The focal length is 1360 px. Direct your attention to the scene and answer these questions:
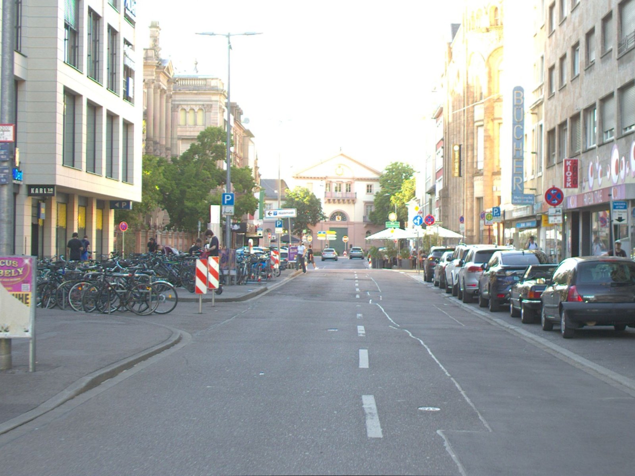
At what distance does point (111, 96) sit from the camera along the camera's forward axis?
215ft

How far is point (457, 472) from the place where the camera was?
9.98m

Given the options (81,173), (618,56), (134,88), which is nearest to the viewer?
(618,56)

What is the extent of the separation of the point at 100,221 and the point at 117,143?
599 cm

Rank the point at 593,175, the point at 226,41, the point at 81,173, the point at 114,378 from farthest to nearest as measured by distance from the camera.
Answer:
the point at 81,173
the point at 593,175
the point at 226,41
the point at 114,378

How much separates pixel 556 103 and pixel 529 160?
3563 mm

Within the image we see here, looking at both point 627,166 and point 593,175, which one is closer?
point 627,166

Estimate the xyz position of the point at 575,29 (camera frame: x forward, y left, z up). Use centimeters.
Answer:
(6014, -1144, 920)

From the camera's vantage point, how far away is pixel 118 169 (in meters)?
67.2

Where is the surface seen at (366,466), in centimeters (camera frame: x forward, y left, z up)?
(1009, -36, -168)

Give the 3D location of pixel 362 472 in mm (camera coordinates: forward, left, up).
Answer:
(9761, -323, -1674)

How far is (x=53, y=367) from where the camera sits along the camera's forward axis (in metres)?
16.7

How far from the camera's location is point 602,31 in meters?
52.7

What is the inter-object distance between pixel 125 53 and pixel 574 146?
81.1 ft

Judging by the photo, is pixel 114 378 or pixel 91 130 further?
pixel 91 130

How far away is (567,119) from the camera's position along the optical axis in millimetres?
61627

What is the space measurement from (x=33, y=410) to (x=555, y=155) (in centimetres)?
5663

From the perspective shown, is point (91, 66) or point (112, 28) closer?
point (91, 66)

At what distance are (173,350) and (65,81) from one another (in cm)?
3850

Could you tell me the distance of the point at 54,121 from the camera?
56682 millimetres

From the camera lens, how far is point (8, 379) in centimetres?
1489

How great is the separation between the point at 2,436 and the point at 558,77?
184ft

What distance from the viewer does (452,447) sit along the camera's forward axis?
36.4 feet
